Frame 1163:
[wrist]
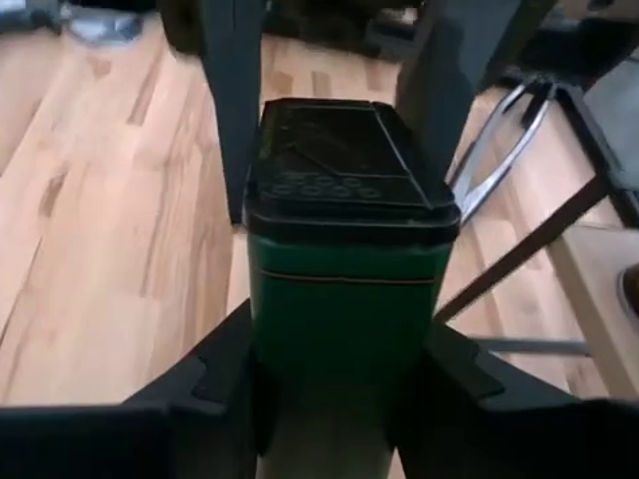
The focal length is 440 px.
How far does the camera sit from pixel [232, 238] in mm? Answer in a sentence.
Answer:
Seen from the camera, pixel [232, 238] lies at a depth of 338 mm.
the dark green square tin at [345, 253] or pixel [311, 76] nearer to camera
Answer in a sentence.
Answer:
Measured from the camera, the closer of the dark green square tin at [345, 253] and pixel [311, 76] is the dark green square tin at [345, 253].
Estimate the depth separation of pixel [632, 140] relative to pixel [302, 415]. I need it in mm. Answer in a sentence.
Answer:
The camera's distance to pixel [632, 140] is greater than its distance to pixel [302, 415] by 2341 mm.
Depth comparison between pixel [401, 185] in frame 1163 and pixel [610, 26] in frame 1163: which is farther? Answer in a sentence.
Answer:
Seen from the camera, of pixel [401, 185] in frame 1163 and pixel [610, 26] in frame 1163 the further one is pixel [610, 26] in frame 1163.
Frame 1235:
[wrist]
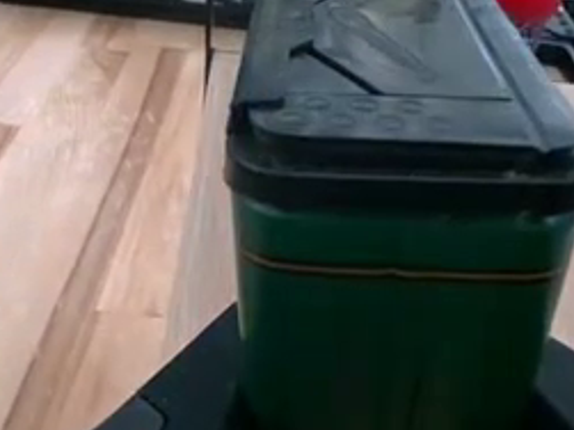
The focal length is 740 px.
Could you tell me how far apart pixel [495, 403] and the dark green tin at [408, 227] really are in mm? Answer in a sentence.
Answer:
The segment joining pixel [495, 403] and the dark green tin at [408, 227] has a length of 22 mm.
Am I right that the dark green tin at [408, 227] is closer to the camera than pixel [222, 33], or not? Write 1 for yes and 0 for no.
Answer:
1
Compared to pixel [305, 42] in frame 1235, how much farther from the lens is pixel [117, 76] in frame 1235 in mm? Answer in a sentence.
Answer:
The extra depth of pixel [117, 76] in frame 1235 over pixel [305, 42] in frame 1235 is 483 mm.
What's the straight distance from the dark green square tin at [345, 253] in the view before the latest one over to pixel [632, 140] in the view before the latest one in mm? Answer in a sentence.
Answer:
The distance from the dark green square tin at [345, 253] in the view before the latest one to pixel [632, 140] in the view before the latest one is 2907 mm.
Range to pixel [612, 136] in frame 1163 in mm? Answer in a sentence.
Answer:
The estimated depth of pixel [612, 136] in frame 1163 from the camera is 2390 mm.
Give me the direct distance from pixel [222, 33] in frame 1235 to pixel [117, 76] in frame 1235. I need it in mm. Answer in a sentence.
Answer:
The actual distance between pixel [222, 33] in frame 1235 and pixel [117, 76] in frame 1235 is close to 118 mm.
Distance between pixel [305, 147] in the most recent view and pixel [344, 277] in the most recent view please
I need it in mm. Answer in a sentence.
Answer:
From pixel [305, 147] in the most recent view to pixel [344, 277] in the most recent view it is 12 mm.
